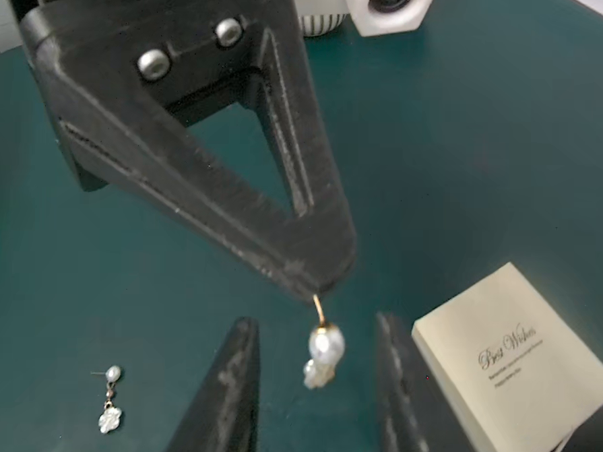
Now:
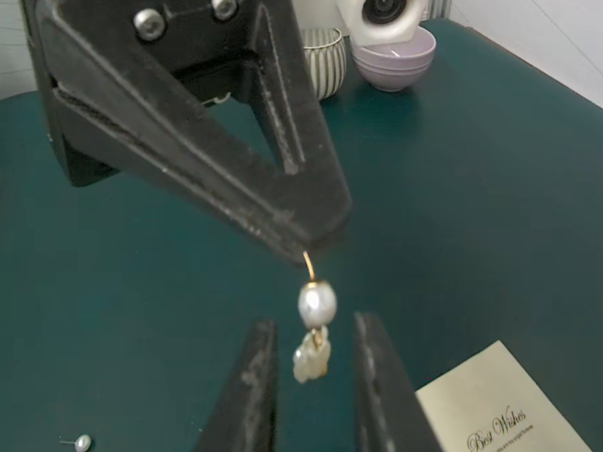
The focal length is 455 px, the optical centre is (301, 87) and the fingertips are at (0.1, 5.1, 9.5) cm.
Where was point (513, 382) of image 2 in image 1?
[524, 301]
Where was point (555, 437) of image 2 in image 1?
[565, 350]
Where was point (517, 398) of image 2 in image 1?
[527, 316]
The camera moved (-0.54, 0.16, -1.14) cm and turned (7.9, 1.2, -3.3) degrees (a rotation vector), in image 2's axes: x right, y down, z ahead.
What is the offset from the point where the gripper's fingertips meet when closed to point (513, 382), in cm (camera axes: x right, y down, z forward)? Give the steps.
Match in image 1: (524, 301)
Lens distortion: small, but non-square pixels can throw off triangulation
Estimated depth: about 28.1 cm
Right of the camera: about 13.1 cm
Down from the camera: about 17.1 cm
Offset = (right, down, depth) - fingertips = (13.1, 17.1, 28.1) - (0.1, 5.1, 9.5) = (13.0, 12.0, 18.6) cm
Would the fingertips close on that exact spot? no
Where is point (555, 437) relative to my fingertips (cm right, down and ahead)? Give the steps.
Match in image 1: (565, 350)
Lens distortion: small, but non-square pixels can throw off triangulation
Estimated depth: about 25.7 cm
Right of the camera: about 14.3 cm
Down from the camera: about 18.5 cm
Offset = (right, down, depth) - fingertips = (14.3, 18.5, 25.7) - (0.1, 5.1, 9.5) = (14.2, 13.4, 16.2) cm
Would the fingertips close on that exact spot? no
